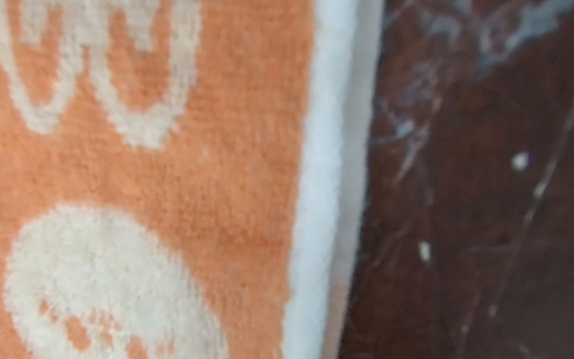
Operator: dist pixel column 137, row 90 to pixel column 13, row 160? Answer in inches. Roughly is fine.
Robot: approximately 1 inch
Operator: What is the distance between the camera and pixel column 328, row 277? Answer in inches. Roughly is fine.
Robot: approximately 3 inches
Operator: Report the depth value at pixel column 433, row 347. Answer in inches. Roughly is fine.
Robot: approximately 3 inches
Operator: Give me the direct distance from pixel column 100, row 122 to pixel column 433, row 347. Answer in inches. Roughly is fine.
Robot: approximately 3 inches
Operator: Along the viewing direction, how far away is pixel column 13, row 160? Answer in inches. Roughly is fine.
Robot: approximately 3 inches
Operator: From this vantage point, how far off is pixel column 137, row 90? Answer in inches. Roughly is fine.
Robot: approximately 3 inches
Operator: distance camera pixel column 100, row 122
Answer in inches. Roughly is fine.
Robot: approximately 3 inches
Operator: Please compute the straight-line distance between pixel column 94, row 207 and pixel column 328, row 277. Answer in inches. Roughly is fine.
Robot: approximately 2 inches
